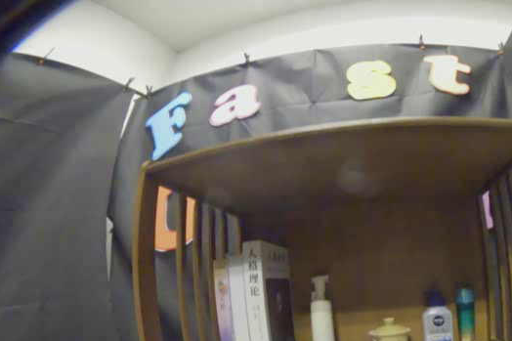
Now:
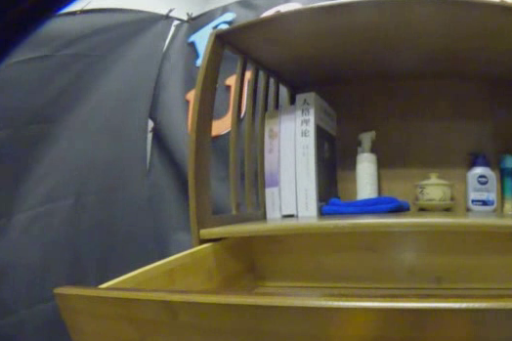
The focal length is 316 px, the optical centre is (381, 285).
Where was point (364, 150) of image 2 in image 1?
[318, 297]
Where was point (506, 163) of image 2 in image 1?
[462, 298]
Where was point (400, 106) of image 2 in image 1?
[351, 240]
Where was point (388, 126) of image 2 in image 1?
[342, 261]
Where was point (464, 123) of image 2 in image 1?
[419, 255]
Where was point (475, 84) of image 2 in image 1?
[430, 206]
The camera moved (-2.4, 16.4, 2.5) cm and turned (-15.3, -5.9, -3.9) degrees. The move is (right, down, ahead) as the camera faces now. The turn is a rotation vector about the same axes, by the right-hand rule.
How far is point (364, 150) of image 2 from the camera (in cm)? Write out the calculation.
Match in image 1: (318, 297)
Lens distortion: too large to triangulate
Estimated depth ≈ 58.3 cm
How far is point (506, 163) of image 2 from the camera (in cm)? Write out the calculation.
Match in image 1: (462, 298)
Lens distortion: too large to triangulate
Estimated depth ≈ 55.8 cm
